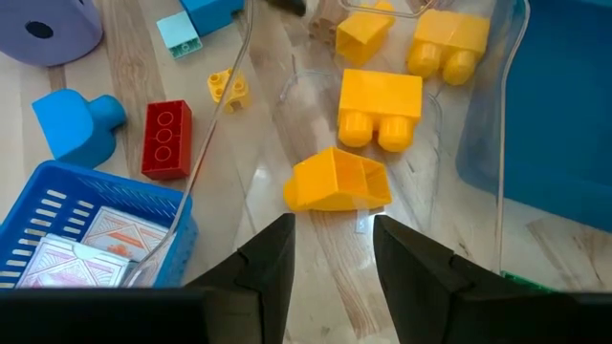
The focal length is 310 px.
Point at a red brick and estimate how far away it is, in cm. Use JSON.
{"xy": [168, 139], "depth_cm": 25.5}
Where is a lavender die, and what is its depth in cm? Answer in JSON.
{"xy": [48, 28], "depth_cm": 27.7}
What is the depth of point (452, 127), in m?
0.274
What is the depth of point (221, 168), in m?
0.267
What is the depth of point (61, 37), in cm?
28.9
